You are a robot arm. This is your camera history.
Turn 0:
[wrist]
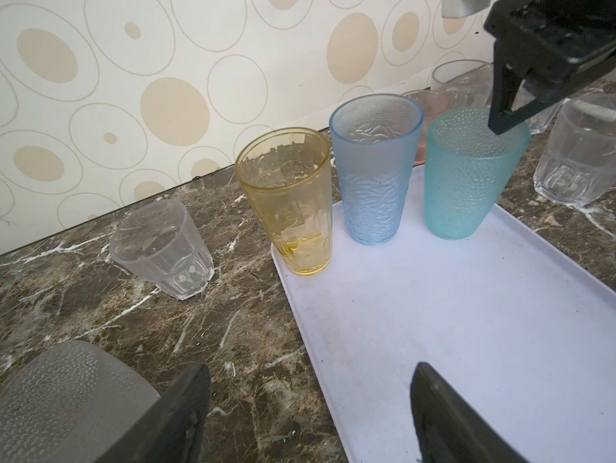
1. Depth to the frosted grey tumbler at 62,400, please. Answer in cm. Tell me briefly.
About 17.5 centimeters from the camera.
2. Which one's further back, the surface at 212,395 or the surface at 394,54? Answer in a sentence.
The surface at 394,54 is further.
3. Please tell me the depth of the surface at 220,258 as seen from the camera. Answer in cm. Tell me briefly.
Depth: 35.4 centimeters.
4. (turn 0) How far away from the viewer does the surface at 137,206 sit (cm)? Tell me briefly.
Approximately 45.8 centimeters.
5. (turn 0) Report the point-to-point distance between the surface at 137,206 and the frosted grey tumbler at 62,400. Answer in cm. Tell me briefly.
Around 34.6 centimeters.
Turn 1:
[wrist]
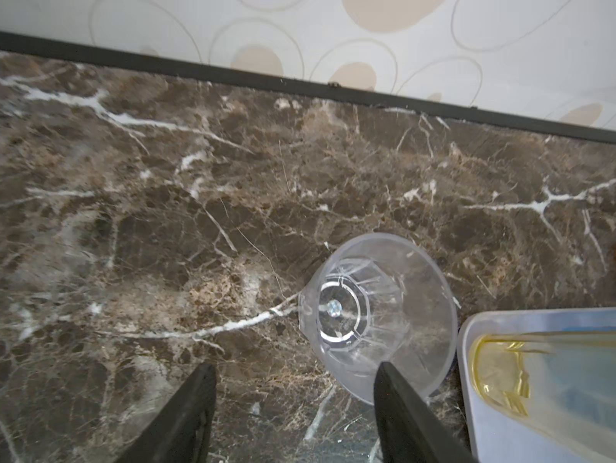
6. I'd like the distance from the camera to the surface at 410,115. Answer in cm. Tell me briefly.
30.0 centimeters.
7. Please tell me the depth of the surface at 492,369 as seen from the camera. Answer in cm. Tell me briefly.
23.5 centimeters or so.
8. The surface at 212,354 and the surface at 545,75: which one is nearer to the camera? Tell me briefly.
The surface at 212,354, by the look of it.
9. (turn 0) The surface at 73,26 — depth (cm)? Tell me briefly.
33.9 centimeters.
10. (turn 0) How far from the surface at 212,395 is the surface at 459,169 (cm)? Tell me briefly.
About 30.6 centimeters, straight-line.
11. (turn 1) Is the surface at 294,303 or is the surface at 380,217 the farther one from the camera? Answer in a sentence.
The surface at 380,217 is further.
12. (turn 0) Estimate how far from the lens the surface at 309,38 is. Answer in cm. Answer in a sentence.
That's 44.4 centimeters.
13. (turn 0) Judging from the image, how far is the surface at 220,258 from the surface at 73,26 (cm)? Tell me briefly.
34.1 centimeters
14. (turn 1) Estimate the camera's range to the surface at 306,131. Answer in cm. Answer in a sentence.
It's about 26.3 centimeters away.
